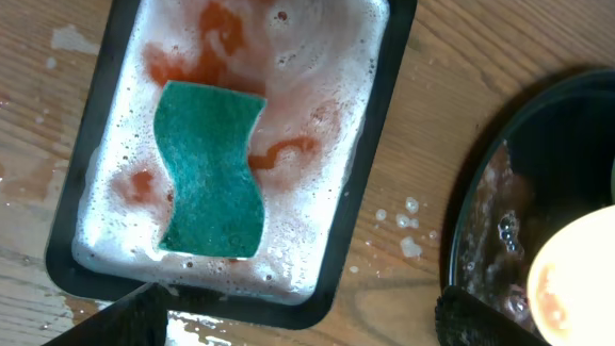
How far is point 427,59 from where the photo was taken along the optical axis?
11.75 inches

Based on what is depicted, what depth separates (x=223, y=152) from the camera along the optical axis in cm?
22.8

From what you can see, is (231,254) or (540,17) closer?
(231,254)

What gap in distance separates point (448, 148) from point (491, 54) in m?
0.095

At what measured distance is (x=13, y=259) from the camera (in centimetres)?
22.6

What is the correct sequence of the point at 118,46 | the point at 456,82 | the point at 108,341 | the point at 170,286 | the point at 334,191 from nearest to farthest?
the point at 108,341 → the point at 118,46 → the point at 170,286 → the point at 334,191 → the point at 456,82

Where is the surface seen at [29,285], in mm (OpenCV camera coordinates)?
(-191, 78, 230)

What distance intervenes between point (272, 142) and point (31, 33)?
171 mm

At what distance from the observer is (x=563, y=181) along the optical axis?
1.122 ft

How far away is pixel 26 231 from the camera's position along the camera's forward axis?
0.227m

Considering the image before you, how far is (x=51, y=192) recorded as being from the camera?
0.753ft

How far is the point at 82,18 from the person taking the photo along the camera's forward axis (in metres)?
0.227

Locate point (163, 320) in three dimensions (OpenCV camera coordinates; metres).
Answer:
(-0.040, 0.041, 0.094)

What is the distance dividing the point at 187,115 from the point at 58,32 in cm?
10.3

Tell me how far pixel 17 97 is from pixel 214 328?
0.695ft

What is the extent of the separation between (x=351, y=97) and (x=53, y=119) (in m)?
0.210

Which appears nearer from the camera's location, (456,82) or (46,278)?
(46,278)

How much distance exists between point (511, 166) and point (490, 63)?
0.316ft

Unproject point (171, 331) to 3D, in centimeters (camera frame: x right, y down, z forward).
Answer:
(-10.4, 12.1, 25.7)

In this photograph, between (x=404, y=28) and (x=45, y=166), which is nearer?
(x=45, y=166)

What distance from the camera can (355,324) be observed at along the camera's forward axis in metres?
0.299

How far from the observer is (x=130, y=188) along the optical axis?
0.232 m

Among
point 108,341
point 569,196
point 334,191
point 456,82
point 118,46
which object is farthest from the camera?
point 569,196
